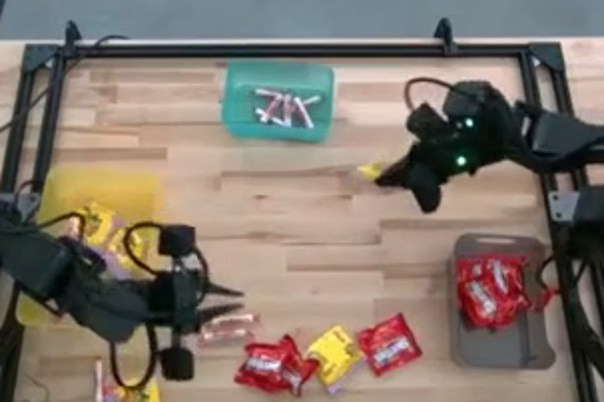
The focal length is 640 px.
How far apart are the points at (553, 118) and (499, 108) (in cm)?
8.2
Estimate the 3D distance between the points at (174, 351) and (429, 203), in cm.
37.5
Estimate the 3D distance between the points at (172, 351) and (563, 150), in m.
0.537
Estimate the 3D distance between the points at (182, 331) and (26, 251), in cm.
20.7
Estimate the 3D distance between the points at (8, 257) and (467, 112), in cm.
57.0
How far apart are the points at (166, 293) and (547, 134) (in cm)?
51.1
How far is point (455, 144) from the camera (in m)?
0.867
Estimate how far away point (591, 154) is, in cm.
77.2
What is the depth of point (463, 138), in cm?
87.2
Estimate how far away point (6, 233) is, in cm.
70.7
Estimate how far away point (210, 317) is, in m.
0.799
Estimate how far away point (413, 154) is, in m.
0.928
